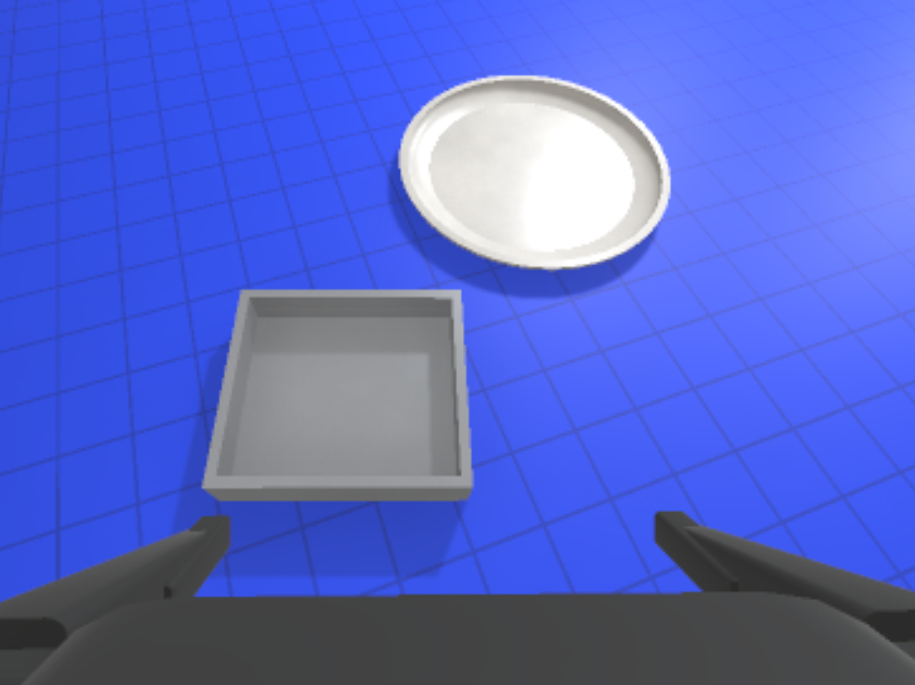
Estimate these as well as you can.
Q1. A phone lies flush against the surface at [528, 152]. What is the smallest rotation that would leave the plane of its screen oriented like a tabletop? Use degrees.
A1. 0

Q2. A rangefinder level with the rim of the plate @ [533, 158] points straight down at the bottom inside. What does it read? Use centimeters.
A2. 0.9

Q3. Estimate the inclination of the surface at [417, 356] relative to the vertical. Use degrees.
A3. 90

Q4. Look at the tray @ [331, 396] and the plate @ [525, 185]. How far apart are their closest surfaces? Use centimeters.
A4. 3.5

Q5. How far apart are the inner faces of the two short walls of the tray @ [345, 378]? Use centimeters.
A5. 10.2

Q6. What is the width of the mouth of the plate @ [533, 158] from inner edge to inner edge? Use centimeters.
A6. 15.9

